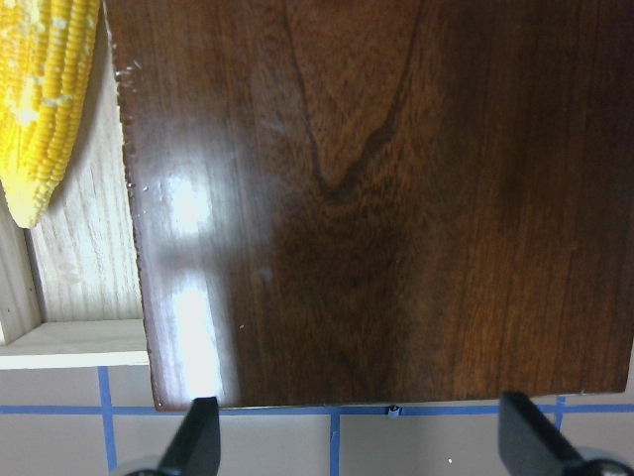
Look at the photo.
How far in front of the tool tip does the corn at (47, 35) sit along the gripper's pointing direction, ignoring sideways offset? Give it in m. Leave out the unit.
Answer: 0.100
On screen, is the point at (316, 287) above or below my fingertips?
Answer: above
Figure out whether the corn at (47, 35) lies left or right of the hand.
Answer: left
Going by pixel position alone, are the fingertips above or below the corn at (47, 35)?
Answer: below
